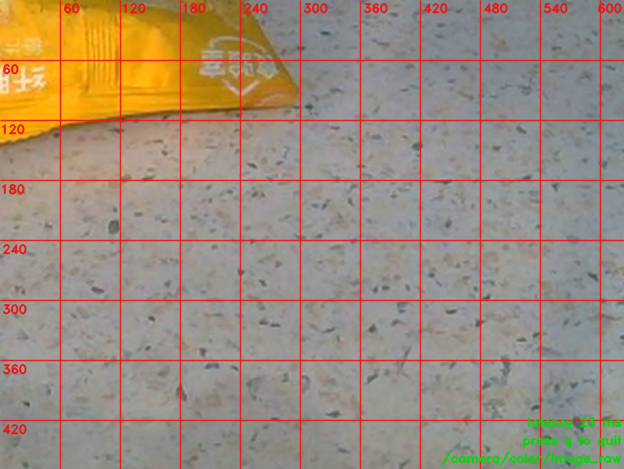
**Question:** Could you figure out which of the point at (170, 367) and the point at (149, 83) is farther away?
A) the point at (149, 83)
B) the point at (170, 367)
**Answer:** A

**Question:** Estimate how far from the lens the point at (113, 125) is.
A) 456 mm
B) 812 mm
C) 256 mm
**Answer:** C

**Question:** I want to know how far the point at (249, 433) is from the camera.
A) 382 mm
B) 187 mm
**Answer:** B

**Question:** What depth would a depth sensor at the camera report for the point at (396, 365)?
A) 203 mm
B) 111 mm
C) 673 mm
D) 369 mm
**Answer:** A

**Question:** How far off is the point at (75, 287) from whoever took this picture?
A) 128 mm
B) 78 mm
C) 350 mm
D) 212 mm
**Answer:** D

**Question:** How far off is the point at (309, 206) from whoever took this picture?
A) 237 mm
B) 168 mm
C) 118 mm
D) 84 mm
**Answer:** A

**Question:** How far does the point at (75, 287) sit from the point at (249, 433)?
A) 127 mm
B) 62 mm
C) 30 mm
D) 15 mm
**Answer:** B

